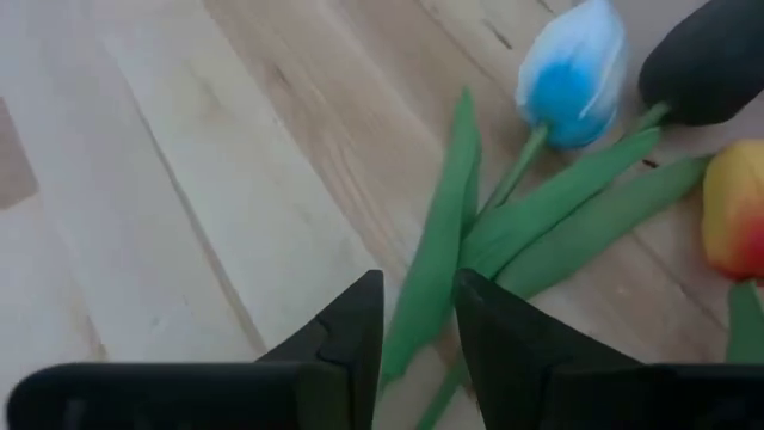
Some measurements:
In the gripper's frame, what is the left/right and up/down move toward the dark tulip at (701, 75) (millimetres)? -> right 90 mm; up 55 mm
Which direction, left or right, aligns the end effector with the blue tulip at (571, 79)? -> right
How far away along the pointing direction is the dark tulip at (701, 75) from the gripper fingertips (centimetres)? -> 3.4 cm
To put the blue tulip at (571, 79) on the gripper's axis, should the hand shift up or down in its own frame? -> up
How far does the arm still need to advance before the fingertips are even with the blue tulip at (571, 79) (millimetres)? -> 26 mm
